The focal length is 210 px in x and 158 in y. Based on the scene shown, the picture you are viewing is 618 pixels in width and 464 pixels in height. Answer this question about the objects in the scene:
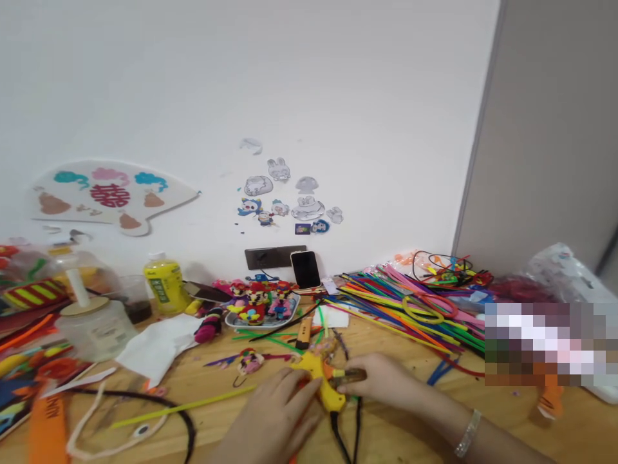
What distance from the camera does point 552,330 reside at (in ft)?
1.001

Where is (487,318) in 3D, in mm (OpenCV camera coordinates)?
(393, 254, 396)

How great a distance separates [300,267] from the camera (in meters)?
0.608

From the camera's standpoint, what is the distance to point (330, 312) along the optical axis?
48.2 centimetres

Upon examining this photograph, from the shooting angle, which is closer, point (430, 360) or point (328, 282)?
point (430, 360)

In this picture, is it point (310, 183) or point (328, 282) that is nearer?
point (310, 183)

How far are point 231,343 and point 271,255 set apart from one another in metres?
0.272

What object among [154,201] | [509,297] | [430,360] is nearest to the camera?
[430,360]

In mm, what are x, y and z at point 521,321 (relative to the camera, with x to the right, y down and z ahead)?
(418, 233, 343)

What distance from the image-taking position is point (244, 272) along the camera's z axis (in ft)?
2.127

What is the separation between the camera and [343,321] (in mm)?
451

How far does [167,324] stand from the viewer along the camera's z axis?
0.501 meters

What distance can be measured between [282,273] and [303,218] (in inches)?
9.88

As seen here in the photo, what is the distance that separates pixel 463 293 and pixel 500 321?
0.334 ft

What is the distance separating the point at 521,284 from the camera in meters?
0.398

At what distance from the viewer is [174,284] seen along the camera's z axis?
1.817 ft

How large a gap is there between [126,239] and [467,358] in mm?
814

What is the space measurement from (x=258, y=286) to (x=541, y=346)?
22.21 inches

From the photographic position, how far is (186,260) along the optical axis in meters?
0.628

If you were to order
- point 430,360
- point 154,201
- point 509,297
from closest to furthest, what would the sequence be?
point 430,360 < point 509,297 < point 154,201

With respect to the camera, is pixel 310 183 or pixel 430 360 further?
pixel 310 183

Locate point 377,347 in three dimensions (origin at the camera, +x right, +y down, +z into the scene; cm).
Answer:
(13.3, 29.5, 38.0)

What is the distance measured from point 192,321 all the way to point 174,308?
3.83 inches
